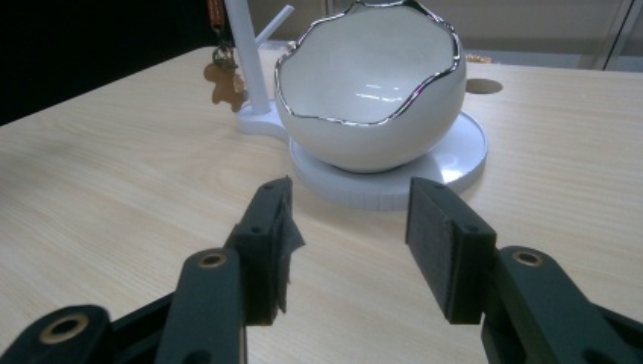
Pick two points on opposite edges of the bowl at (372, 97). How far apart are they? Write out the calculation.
Actual size ≈ 12.2 cm
Edges: (285, 127), (460, 47)
Apparent size = √((460 − 285)² + (127 − 47)²) = 192 px
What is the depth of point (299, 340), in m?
0.17
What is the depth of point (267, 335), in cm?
17.0
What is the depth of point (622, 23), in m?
1.16
